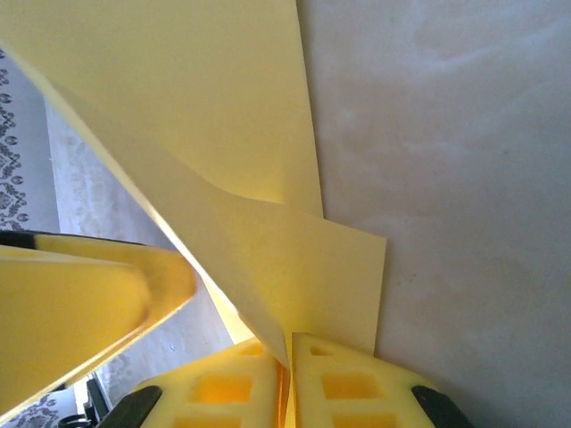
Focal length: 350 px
Prompt: Report the depth value at the yellow paper at (185,93).
1. 0.011 m 2. 0.041 m 3. 0.021 m 4. 0.078 m
Response: 4

Prompt: Please state the horizontal and vertical adjustment that aligns the gripper's axis with the yellow paper at (185,93).
1. left: 0.023 m, then up: 0.064 m 2. left: 0.023 m, then down: 0.064 m 3. right: 0.023 m, then up: 0.064 m 4. right: 0.023 m, then down: 0.064 m
Response: 1

